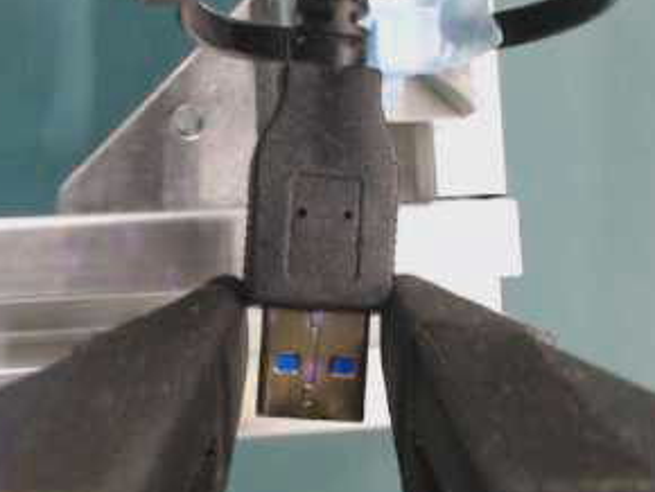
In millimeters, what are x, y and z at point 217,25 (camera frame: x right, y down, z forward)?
(-12, -25, 162)

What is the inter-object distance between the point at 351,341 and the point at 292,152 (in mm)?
20

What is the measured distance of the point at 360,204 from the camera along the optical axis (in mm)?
140

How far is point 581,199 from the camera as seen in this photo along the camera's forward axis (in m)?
0.225

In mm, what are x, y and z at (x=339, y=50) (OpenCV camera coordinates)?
(1, -19, 143)

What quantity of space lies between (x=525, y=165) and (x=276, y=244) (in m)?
0.092

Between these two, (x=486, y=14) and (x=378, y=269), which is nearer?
(x=378, y=269)

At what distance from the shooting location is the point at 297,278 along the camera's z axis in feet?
0.455

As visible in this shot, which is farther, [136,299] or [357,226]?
[136,299]

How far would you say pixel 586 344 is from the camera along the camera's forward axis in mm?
149

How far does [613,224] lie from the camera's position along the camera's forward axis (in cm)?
22.6

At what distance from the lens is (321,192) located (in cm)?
14.0

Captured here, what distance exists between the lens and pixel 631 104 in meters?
0.229

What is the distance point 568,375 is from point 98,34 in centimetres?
12.8

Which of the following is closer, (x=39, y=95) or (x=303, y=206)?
(x=303, y=206)

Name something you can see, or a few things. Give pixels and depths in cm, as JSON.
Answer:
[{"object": "pale blue tag", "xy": [437, 21], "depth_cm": 18.3}]

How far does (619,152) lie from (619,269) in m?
0.018

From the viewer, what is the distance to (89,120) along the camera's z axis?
208mm
